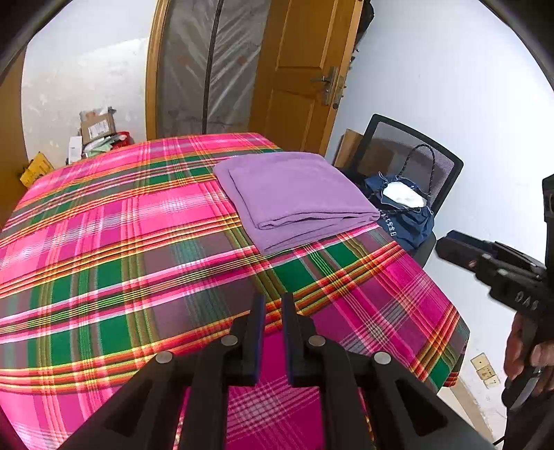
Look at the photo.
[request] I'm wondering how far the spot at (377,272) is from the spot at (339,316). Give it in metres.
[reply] Roughly 0.096 metres.
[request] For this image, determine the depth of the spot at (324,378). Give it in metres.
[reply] About 0.055 metres from the camera.
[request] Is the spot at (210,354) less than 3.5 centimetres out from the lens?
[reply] Nope.
